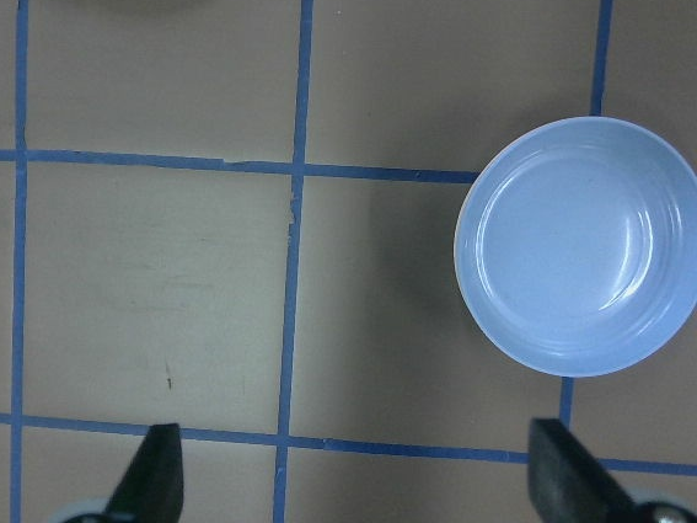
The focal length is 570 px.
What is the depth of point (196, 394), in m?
0.506
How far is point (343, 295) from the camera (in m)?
0.493
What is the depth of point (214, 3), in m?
0.478
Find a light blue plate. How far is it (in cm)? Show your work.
Pixel: (575, 240)
Endpoints: (575, 118), (575, 375)
Size in pixels = 375 - 118 = 257 px
Actual size ~ 20.5 cm
Distance from the camera = focal length * actual size / size in pixels = 570 * 20.5 / 257 = 45.5 cm
